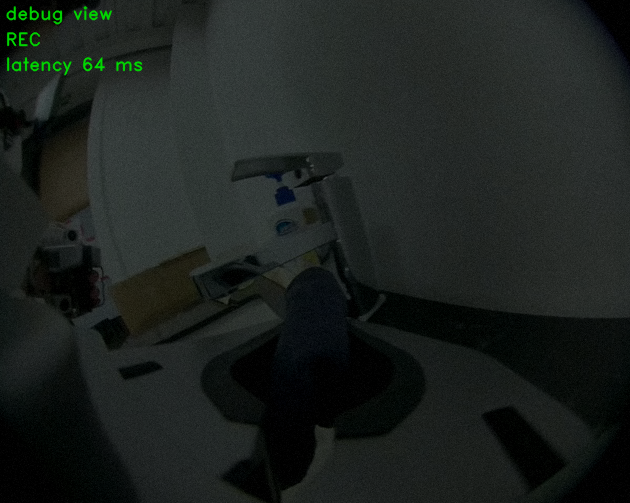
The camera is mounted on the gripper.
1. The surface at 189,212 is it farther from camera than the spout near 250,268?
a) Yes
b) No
a
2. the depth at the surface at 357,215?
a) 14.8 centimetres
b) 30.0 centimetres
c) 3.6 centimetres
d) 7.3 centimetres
a
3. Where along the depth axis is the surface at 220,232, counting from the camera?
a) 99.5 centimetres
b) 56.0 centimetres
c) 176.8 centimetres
b
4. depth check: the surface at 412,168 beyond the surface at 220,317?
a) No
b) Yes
a
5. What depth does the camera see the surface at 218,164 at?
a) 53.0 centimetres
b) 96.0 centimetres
a
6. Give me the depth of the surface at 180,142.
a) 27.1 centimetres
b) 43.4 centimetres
b
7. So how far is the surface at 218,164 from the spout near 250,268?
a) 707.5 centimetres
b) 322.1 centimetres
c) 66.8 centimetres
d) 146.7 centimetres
c
